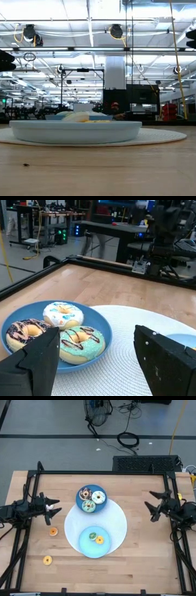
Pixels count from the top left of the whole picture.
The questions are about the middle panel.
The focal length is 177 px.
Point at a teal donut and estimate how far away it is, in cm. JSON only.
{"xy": [80, 342], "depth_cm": 29.0}
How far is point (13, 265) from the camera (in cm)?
357.3
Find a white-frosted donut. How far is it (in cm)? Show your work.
Pixel: (62, 315)
Opposite edges: (44, 308), (81, 322)
Size in pixels = sqrt((81 - 44)^2 + (322 - 308)^2) = 40 px
Physical size: about 8.2 cm
Depth = focal length * physical size / size in pixels = 177 * 8.2 / 40 = 36.3 cm
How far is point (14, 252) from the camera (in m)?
4.396
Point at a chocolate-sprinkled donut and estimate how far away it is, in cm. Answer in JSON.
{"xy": [28, 332], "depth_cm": 30.4}
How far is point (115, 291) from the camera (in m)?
0.590
